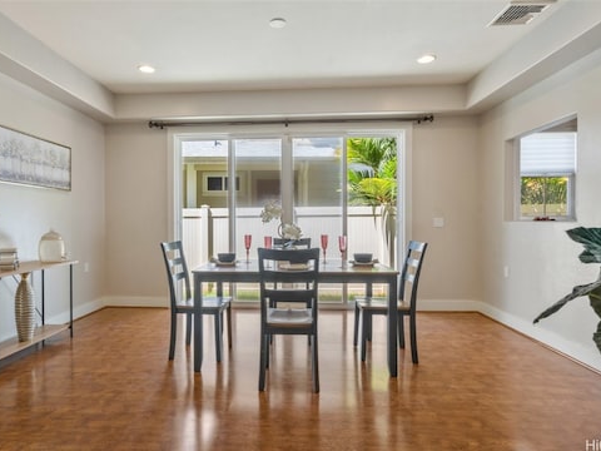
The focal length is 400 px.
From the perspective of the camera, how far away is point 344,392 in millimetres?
2604

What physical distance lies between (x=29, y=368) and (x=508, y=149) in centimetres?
500

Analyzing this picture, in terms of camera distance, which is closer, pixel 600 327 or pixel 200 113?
pixel 600 327

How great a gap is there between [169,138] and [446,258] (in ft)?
12.6

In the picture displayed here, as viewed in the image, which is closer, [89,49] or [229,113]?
[89,49]

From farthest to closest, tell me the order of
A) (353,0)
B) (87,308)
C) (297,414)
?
(87,308)
(353,0)
(297,414)

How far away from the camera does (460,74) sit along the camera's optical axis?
4.42 meters

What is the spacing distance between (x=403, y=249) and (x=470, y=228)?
85 cm

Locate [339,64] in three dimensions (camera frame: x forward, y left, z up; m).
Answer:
(4.04, -0.39, 1.62)

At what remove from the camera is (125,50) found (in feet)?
11.6

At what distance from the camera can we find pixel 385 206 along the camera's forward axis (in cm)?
530

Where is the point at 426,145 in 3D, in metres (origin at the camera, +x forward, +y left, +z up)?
(5.08, -1.56, 0.99)

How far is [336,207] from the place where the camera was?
17.0 ft

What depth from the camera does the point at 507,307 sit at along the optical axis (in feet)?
14.5

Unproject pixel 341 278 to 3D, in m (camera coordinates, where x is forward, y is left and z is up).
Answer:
(2.93, -0.29, -0.39)

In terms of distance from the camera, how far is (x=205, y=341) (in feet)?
12.1

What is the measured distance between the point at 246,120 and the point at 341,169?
1.38 meters

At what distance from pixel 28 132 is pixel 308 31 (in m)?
2.76

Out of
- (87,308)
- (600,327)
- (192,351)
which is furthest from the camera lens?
(87,308)

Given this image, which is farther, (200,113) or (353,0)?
(200,113)

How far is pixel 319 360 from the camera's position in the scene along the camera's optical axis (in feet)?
10.5

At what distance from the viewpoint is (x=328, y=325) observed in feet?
14.0

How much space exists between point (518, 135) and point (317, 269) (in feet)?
9.67
